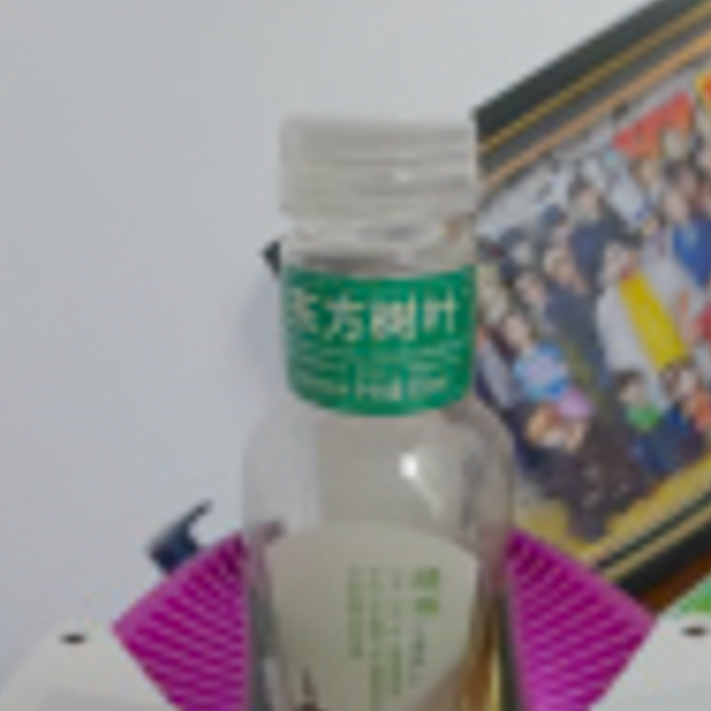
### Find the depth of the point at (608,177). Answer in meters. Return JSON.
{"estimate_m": 0.399}

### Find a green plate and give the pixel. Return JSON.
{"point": null}

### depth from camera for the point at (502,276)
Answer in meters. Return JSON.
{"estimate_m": 0.420}

